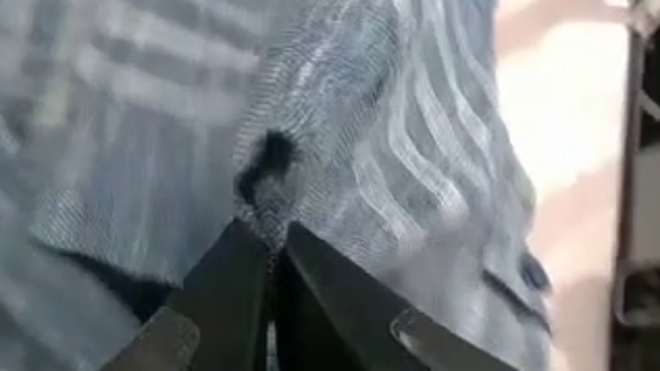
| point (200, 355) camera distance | 6 cm |
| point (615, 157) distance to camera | 59 cm |
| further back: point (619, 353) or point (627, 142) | Point (627, 142) |
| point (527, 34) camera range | 59 cm |
